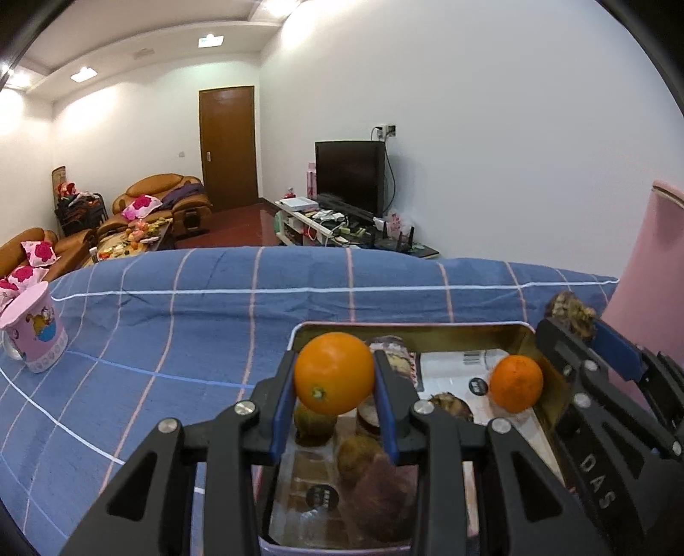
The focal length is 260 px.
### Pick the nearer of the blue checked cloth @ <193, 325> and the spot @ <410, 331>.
the spot @ <410, 331>

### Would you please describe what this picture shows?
A black and blue gripper holds a round orange fruit above a tray of assorted items on a blue checked cloth, with a living room with brown sofas and a wooden door in the background.

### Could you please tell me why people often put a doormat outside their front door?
People use a doormat so that they can wipe dirt and moisture off their shoes before going inside.

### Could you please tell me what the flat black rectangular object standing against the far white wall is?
It is a television.

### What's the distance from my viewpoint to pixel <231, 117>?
about 3.2 m

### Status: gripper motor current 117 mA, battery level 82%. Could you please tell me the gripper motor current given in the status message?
The gripper motor current is 117 mA.

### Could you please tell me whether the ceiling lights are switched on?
Yes, the ceiling lights are on.

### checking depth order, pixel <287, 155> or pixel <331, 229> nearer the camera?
pixel <331, 229>

